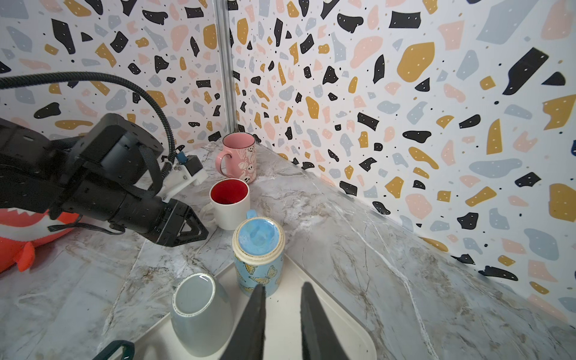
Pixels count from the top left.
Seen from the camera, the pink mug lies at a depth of 510 millimeters.
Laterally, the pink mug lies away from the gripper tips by 118 millimeters left.
